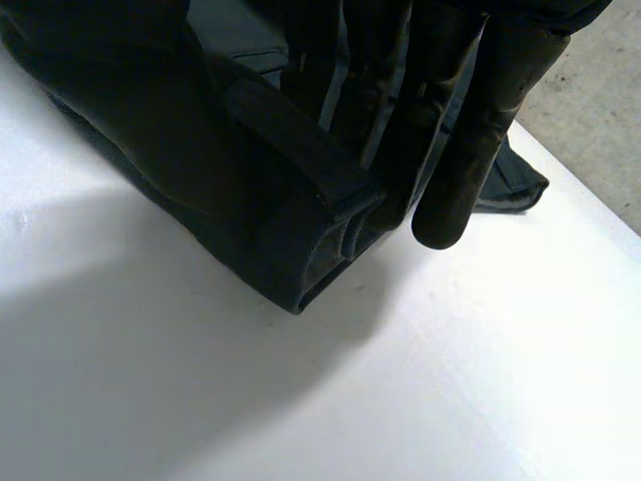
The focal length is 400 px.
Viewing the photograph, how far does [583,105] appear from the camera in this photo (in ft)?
1.782

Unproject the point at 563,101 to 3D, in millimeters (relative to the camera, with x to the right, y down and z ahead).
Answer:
(350, -193, 556)

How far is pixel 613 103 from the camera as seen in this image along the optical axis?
523 mm

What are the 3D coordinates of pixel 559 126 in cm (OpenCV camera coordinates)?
(35.1, -16.0, 56.7)

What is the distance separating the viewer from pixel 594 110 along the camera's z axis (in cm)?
53.7

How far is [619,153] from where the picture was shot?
532mm

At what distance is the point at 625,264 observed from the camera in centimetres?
43.7

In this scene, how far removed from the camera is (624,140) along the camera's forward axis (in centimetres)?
52.5

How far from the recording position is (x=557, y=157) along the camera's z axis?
1.892 feet

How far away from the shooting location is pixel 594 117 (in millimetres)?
538

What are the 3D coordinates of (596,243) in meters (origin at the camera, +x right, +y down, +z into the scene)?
(0.310, 0.006, 0.434)

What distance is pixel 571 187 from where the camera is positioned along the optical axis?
51.3cm
